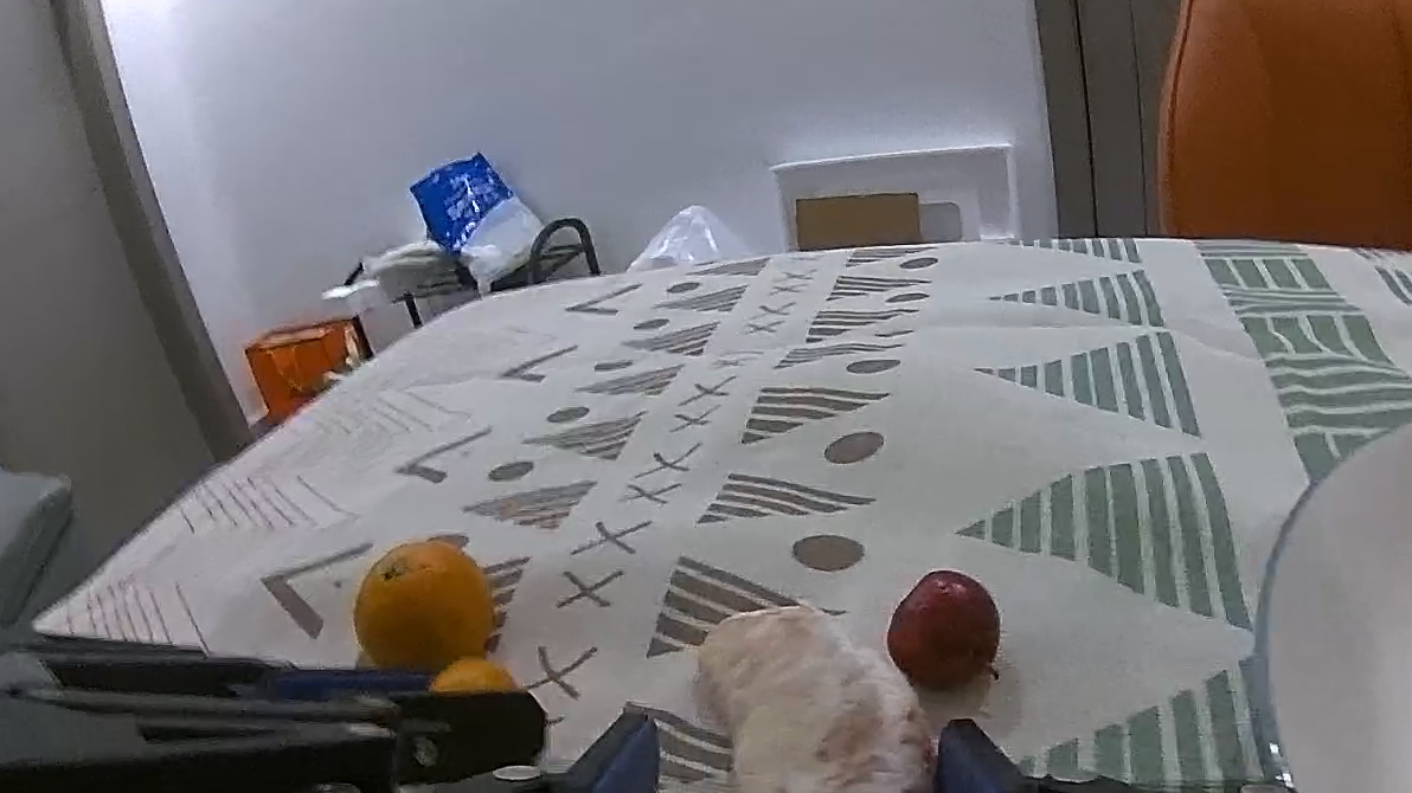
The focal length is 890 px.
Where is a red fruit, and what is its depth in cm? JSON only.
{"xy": [942, 637], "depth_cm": 18.3}
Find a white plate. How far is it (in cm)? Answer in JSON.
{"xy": [1390, 561], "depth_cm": 15.6}
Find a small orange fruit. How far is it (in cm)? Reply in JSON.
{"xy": [422, 610], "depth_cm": 21.2}
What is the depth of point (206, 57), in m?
1.802
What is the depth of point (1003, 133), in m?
1.471
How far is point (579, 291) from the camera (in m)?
0.505
